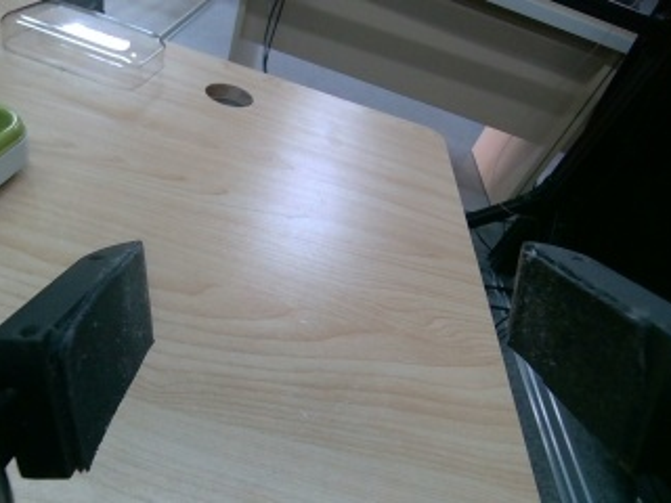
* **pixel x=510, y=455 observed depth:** 24.6 cm
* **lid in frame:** yes
